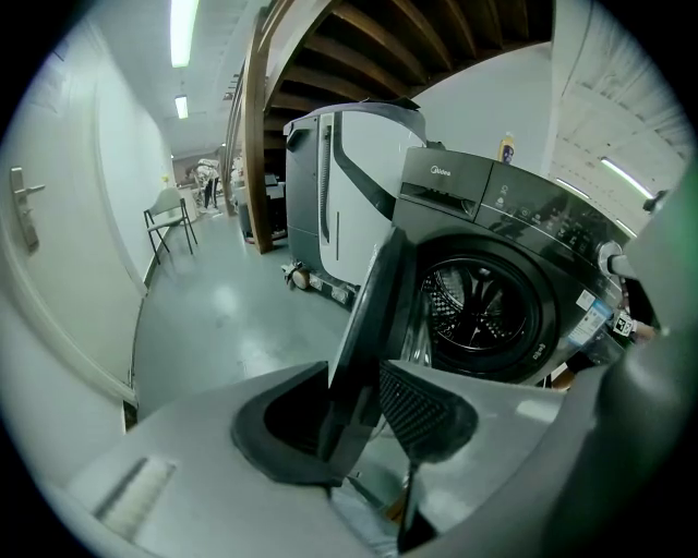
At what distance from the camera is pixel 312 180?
673mm

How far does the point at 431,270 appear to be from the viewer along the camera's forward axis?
1.313 ft

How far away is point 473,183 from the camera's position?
0.251 metres

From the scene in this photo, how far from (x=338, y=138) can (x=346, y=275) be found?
61.5 centimetres

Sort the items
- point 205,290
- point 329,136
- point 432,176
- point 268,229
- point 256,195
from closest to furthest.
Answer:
point 432,176, point 329,136, point 205,290, point 256,195, point 268,229

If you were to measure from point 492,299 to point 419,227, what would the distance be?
62.4 centimetres

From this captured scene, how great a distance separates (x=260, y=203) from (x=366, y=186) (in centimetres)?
111.5

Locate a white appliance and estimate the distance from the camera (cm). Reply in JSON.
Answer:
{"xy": [349, 185], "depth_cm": 60.9}

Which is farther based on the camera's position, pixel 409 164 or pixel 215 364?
pixel 215 364

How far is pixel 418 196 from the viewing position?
0.354 meters

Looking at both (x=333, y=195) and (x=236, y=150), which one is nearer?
(x=333, y=195)

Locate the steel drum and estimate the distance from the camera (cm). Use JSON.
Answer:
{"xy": [479, 311], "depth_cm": 71.5}

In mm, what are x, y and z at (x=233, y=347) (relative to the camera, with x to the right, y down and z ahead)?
(-626, 360, 736)

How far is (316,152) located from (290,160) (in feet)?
0.621

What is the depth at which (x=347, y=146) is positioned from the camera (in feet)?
1.744

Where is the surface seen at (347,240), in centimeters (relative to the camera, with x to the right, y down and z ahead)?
(-1.6, -18.1, 73.4)

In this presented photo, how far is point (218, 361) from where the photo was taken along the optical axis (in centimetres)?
65.7

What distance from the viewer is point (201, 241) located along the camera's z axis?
1683mm

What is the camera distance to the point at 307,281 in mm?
1084
